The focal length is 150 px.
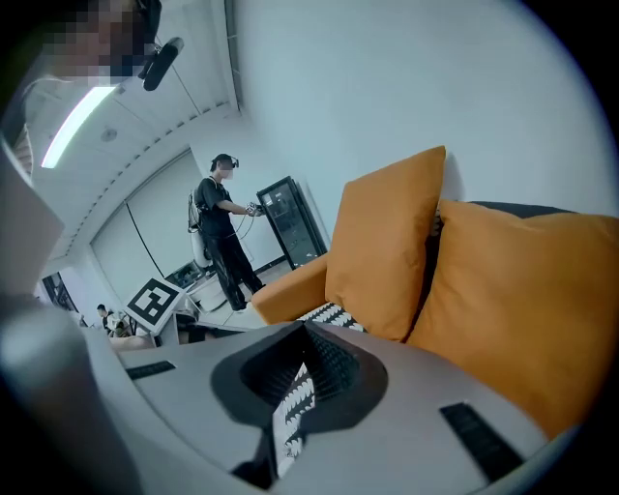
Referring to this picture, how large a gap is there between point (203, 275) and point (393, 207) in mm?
2822

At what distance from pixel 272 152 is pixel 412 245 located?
71.60 inches

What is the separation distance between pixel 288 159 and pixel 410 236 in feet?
4.200

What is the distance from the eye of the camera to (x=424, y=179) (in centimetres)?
25.2

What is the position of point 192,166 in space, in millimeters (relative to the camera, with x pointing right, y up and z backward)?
(-1866, 1298, -1818)

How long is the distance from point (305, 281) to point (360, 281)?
0.785ft

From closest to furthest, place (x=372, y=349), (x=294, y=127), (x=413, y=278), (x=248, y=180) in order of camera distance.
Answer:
1. (x=372, y=349)
2. (x=413, y=278)
3. (x=294, y=127)
4. (x=248, y=180)

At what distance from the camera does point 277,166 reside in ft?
5.414

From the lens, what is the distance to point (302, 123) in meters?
0.712

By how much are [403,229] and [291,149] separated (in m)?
1.122

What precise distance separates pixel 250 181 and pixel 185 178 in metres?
1.186

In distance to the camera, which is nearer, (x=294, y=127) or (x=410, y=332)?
(x=410, y=332)

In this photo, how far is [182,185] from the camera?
6.108 feet

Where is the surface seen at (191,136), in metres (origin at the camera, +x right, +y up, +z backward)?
(-1.790, 1.695, -1.560)

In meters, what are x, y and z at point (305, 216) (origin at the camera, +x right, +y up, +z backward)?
(-0.031, 0.270, -1.255)

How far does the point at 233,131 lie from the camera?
1.694 metres

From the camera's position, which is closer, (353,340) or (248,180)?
(353,340)

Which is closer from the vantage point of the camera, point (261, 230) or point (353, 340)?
point (353, 340)

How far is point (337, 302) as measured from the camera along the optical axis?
0.475 meters

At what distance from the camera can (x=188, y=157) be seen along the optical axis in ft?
5.746

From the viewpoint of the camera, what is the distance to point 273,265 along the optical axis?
242.5cm

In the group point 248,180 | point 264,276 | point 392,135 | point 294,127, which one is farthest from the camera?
point 264,276

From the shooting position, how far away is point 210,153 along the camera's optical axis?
171.7 cm
